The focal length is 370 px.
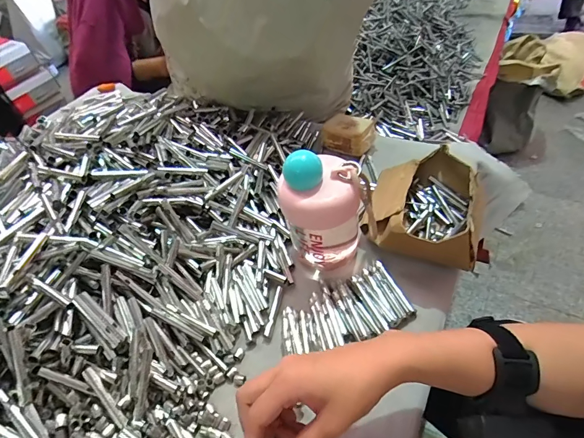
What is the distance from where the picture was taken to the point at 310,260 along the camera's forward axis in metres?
0.469

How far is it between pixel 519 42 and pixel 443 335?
6.080 feet

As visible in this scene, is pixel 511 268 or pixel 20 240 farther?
pixel 511 268

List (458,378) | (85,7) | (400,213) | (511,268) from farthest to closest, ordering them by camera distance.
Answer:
(511,268) > (85,7) > (400,213) > (458,378)

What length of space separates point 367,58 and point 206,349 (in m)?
0.897

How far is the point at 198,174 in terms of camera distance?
53.6 centimetres

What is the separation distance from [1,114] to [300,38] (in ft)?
4.132

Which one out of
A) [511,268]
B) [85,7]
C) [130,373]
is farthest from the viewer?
[511,268]

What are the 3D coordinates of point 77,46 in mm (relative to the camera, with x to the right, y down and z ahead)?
(-661, -535, 1170)

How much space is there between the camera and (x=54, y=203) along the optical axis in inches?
17.54

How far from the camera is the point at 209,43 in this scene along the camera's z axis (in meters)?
0.565

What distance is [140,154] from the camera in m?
0.540

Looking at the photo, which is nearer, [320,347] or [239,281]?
[320,347]

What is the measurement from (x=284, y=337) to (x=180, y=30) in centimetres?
48.6

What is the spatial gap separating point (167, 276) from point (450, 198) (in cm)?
39.6

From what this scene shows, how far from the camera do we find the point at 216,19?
0.543m

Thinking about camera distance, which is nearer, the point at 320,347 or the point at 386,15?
the point at 320,347

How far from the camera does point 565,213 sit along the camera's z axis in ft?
4.393

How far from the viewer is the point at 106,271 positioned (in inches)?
16.25

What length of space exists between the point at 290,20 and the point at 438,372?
46.1 centimetres

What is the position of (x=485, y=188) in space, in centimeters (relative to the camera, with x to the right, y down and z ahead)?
(32.9, -5.1, 61.1)

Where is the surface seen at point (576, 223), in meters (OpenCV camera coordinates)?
(1.039, 0.015, 1.305)

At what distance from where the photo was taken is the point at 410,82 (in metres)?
1.043
